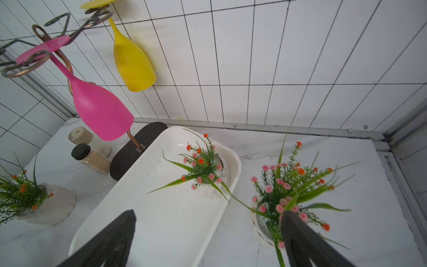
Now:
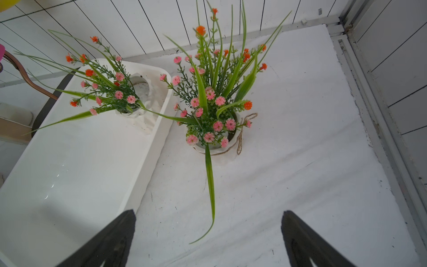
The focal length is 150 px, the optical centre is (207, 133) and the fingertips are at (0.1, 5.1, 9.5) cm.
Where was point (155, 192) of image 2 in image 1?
[208, 258]
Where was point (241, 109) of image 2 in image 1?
[317, 226]
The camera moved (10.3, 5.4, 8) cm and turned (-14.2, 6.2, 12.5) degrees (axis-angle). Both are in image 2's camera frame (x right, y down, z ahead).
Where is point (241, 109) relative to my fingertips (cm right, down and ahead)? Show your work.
Match in image 1: (317, 226)
Lens distortion: small
Corrected for the turn = (317, 226) rotated by (14.2, -6.2, -12.5) degrees = (296, 157)
Shift in x = 296 − 241 = 55 px
Pixels from centre = 296 − 207 = 89 px
Depth = (focal length × move right − pixels from centre × move ahead) / shift = (150 × 10.3 − 89 × 8) / 55 = (1545 − 712) / 55 = 833 / 55 = 15.1 cm
Right of the camera = (x − centre x) × depth / focal length = (241 − 207) × 15.1 / 150 = 3.4 cm
Down from the camera = (y − centre y) × depth / focal length = (109 − 133) × 15.1 / 150 = -2.4 cm
From the fingertips = (right, down, depth) − fingertips = (3.4, -2.4, 15.1) − (0.1, 5.1, 9.5) = (3.3, -7.5, 5.6) cm
Between the fingers? no
